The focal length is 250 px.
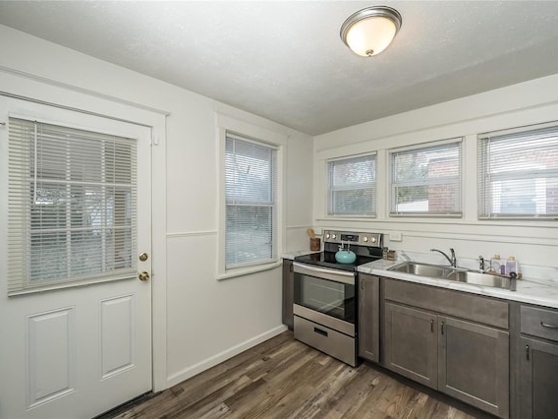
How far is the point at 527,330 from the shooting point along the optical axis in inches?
58.8

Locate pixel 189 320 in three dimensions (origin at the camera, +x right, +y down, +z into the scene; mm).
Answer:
(-783, 969, 2218)

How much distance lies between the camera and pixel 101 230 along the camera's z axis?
5.93 feet

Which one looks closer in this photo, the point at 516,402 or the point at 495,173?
the point at 516,402

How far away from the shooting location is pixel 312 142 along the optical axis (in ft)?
11.4

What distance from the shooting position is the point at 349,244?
2.96 metres

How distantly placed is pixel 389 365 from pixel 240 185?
7.08 feet

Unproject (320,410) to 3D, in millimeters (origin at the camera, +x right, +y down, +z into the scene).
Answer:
(309, 1469, 1814)

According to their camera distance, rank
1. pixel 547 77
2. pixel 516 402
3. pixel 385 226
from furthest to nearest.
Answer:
pixel 385 226, pixel 547 77, pixel 516 402

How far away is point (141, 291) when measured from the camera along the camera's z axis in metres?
1.98

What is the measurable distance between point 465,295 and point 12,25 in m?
3.29

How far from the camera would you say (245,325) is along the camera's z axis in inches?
104

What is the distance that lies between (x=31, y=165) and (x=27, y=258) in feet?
1.82

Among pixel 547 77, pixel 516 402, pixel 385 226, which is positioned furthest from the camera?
pixel 385 226

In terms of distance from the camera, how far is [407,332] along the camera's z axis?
2.00m

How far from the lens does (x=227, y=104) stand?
246cm

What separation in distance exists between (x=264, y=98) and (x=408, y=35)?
1.26 meters

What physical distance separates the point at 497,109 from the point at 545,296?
1523 millimetres

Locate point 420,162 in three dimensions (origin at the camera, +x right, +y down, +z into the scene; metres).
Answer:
(1.50, -0.49, 2.57)

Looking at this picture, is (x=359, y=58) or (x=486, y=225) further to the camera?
(x=486, y=225)

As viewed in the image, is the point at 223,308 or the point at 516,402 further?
the point at 223,308

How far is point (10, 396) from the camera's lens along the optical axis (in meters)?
1.50

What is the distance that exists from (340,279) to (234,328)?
1.18 metres
